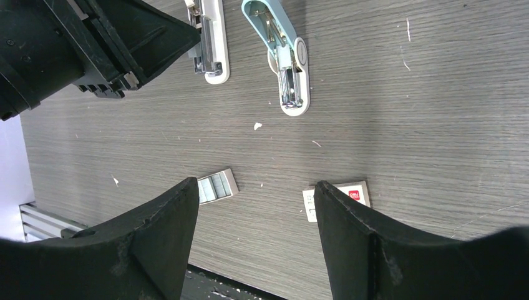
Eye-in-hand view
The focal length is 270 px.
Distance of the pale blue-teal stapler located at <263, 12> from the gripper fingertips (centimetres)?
12.6 cm.

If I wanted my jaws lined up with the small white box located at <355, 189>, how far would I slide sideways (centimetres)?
Right: 8.1 cm.

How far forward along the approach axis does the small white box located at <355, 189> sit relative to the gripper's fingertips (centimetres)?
3.9 cm.

